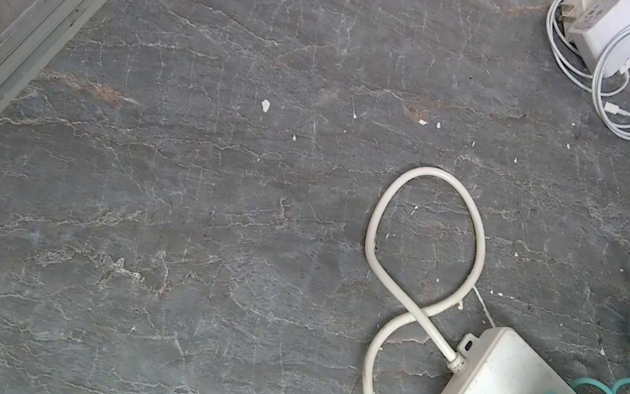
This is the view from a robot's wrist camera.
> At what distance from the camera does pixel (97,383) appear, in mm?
252 mm
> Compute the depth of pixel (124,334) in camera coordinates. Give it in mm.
262 mm
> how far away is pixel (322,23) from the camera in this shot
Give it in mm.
361 mm
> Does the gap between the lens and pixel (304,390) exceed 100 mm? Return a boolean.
True
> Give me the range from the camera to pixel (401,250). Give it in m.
0.296 m
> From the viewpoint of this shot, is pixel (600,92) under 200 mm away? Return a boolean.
False
